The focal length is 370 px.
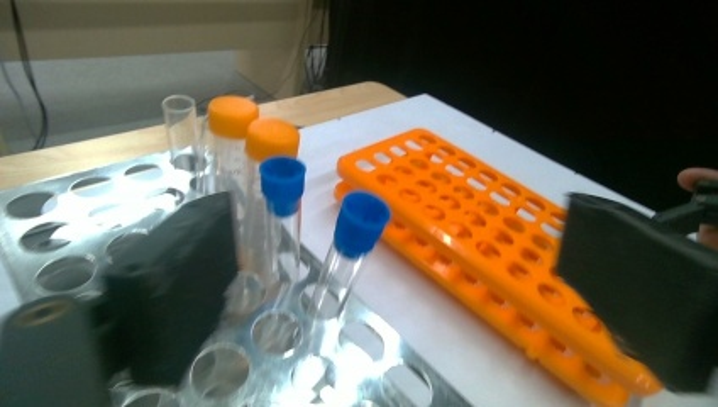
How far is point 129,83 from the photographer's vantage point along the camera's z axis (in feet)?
5.784

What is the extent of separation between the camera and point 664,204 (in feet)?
2.890

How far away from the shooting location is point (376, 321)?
153 millimetres

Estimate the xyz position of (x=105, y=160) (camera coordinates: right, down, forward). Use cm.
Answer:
(-23.2, -4.0, 33.4)

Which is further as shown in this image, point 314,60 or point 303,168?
point 314,60

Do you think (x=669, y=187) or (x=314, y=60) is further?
(x=314, y=60)

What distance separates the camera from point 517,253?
247 millimetres

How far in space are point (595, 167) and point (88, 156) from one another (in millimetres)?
1076

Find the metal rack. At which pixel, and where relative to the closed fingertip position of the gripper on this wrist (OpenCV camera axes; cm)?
(51,221), offset (-14.1, 0.6, 4.4)

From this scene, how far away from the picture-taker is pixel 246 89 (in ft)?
6.473

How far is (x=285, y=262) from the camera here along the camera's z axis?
0.166m

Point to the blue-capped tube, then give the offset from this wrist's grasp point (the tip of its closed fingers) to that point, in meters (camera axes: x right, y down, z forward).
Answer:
(347,255), offset (-0.013, 0.015, 0.011)

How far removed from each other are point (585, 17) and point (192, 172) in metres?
1.036

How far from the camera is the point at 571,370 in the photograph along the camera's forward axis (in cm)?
21.7

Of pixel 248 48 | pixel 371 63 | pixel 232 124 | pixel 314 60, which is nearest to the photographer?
pixel 232 124

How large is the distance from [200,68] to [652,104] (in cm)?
205.9

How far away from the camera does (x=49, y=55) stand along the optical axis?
3.726 feet

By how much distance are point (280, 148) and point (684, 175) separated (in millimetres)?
319

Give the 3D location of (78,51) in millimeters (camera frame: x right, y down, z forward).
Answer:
(-907, -491, 1179)
